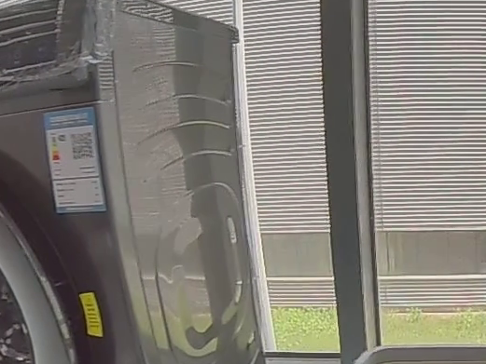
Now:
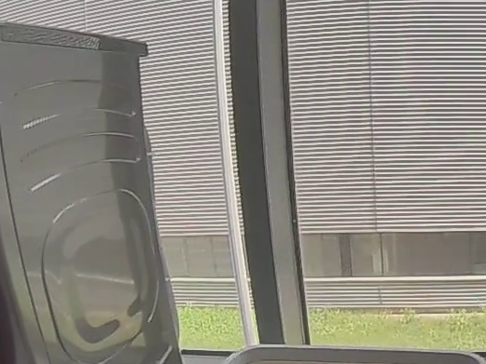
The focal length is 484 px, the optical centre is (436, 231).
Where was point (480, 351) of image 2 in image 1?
out of view
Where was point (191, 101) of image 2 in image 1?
[264, 92]
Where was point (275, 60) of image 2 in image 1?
[360, 52]
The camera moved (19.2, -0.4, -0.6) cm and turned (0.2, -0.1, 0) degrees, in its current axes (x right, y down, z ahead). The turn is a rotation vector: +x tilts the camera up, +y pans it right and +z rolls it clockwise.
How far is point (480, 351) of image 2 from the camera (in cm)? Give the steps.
Same point in image 1: out of view, so can't triangulate
Estimated depth ≈ 126.4 cm
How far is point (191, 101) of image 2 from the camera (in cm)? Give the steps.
Same point in image 1: (264, 92)
Lens distortion: too large to triangulate
Estimated depth ≈ 106.5 cm
